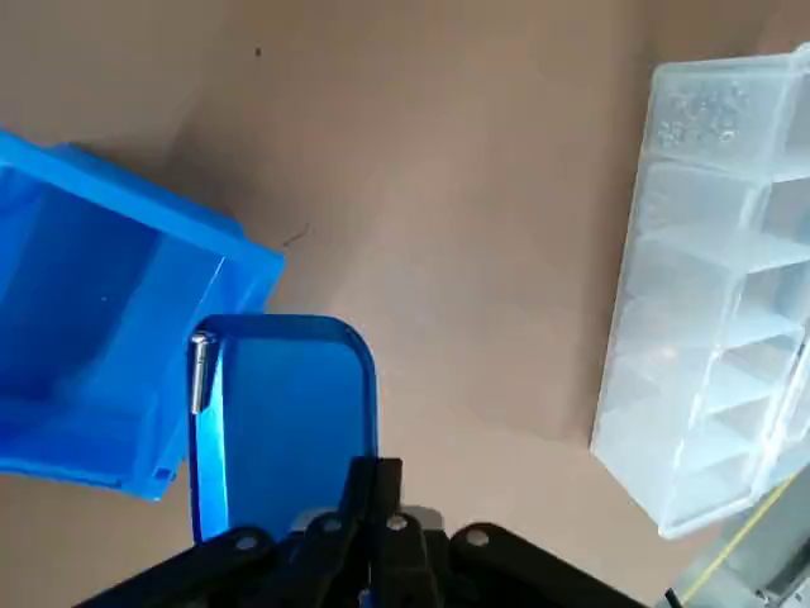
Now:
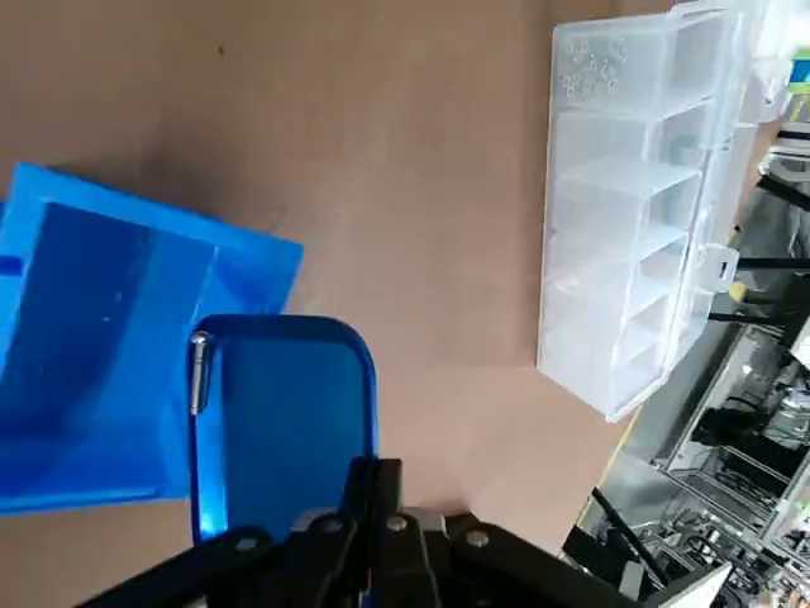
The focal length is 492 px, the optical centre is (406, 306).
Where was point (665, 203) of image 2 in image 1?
[779, 288]
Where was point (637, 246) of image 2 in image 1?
[723, 331]
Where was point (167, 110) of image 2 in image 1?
[197, 106]
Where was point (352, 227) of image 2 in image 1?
[383, 254]
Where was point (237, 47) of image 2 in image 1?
[277, 51]
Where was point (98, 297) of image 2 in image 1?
[102, 279]
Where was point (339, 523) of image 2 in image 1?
on the gripper
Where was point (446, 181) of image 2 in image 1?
[500, 221]
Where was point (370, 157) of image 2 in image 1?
[412, 183]
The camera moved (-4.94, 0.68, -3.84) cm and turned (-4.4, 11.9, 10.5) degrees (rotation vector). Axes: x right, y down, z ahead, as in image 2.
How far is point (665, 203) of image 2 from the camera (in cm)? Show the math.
In image 1: (779, 288)
Lens distortion: small
With the camera's turn undone = (779, 288) rotated by (4.4, -11.9, -10.5) degrees = (630, 203)
Disparity in x = 630 - 665 = -35 px
Pixels from centre = 630 - 406 = 224 px
Depth = (focal length * move right - pixels from centre * move ahead) / disparity = (492 * (-4.94) - 224 * (-3.84)) / (-35) = (-2430.48 - (-860.16)) / (-35) = -1570.32 / (-35) = 44.9 cm
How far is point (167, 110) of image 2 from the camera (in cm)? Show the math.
In image 1: (197, 106)
Lens distortion: small
With the camera's turn undone = (197, 106) rotated by (4.4, -11.9, -10.5) degrees = (8, 90)
Disparity in x = 8 - 167 = -159 px
Pixels from centre = 8 - 406 = -398 px
Depth = (focal length * move right - pixels from centre * move ahead) / disparity = (492 * (-4.94) - (-398) * (-3.84)) / (-159) = (-2430.48 - 1528.32) / (-159) = -3958.8 / (-159) = 24.9 cm
